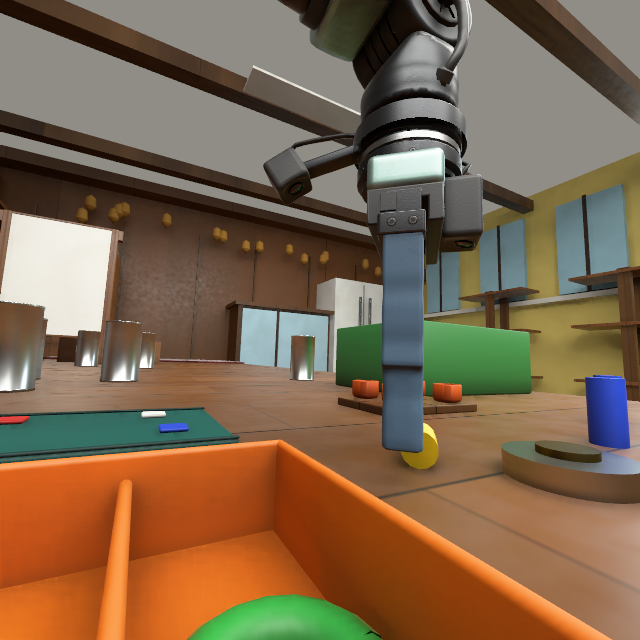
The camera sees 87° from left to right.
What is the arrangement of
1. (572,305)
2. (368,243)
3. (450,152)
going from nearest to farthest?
(450,152), (572,305), (368,243)

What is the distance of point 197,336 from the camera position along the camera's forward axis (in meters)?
4.56

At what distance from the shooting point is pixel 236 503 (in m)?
0.10

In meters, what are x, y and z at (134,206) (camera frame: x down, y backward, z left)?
(-1.461, -4.332, 2.388)

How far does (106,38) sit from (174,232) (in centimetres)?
248.6

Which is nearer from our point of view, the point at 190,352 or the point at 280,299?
the point at 190,352

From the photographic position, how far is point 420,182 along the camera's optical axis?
0.562ft

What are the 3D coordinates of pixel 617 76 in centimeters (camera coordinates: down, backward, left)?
(-170.9, -236.3, -208.8)

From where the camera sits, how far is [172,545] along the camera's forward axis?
0.09 metres

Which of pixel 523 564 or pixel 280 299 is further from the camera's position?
pixel 280 299

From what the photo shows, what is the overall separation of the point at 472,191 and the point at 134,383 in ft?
2.17

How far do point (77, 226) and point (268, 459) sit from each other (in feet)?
6.41

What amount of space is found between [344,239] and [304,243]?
2.275 ft

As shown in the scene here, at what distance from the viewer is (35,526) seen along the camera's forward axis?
0.261 feet

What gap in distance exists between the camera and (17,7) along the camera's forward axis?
6.644 feet

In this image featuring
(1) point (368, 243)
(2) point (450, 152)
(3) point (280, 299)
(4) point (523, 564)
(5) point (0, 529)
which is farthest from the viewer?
(1) point (368, 243)

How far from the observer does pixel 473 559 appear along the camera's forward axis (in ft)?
0.15

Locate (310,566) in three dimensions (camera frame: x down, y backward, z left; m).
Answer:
(0.061, -0.083, 0.002)

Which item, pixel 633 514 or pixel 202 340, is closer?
pixel 633 514

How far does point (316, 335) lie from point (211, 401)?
170.40 inches

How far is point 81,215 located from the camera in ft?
12.45

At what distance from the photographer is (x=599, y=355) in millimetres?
3665

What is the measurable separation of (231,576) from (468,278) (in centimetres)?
570.3
